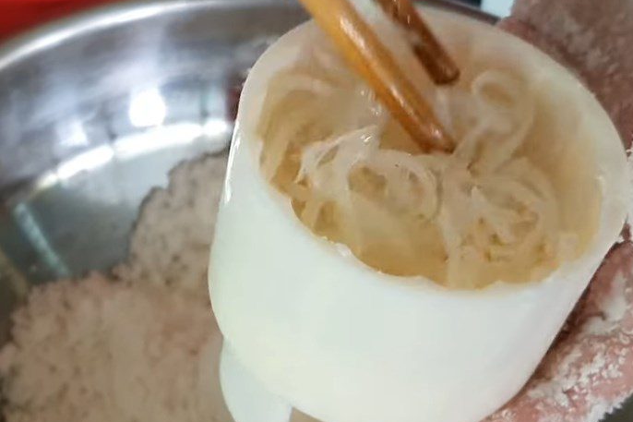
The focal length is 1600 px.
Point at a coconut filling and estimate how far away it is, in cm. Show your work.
Position in the image: (434, 194)
Opposite edges: (256, 130), (597, 211)
Apparent size = √((597 − 256)² + (211 − 130)²) = 350 px
True size ≈ 4.9 cm
Distance = focal length × true size / apparent size = 1600 × 4.9 / 350 = 22.4 cm
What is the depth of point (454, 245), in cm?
21.9
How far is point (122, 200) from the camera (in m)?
0.388
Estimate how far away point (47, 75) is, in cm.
35.7
